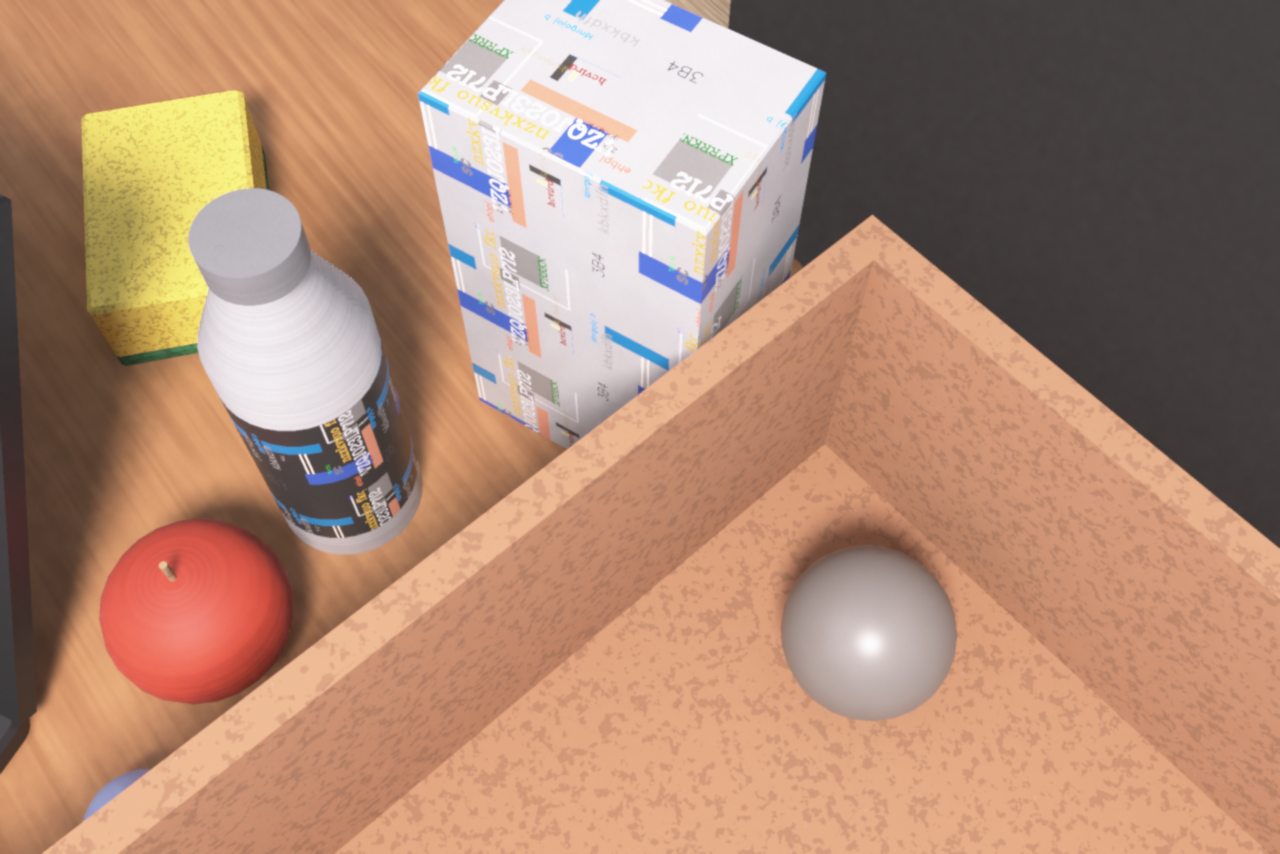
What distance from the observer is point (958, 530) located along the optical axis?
46.0 cm

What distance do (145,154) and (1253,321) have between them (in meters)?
0.597

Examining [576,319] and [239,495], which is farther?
[239,495]

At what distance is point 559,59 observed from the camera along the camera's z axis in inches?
14.57

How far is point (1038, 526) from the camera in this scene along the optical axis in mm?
418

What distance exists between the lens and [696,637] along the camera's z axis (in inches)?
18.26

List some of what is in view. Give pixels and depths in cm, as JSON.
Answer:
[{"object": "sponge", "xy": [155, 213], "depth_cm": 50.7}, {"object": "box", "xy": [611, 195], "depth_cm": 35.2}]

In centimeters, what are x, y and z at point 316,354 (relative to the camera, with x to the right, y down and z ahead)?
(-9.3, -2.1, 38.1)

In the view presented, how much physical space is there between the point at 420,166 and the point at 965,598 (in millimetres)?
288

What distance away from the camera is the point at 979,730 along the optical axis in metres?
0.448

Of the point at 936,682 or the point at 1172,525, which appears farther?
the point at 936,682

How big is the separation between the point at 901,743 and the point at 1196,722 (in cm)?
9.2

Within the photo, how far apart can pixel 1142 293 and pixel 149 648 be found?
639 mm

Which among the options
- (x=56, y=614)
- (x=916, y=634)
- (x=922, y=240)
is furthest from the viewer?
(x=922, y=240)

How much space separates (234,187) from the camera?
1.684ft

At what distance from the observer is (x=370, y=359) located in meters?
0.400

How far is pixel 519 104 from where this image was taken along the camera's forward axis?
0.362m

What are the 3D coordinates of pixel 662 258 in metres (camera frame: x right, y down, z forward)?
(0.006, -0.046, 0.362)
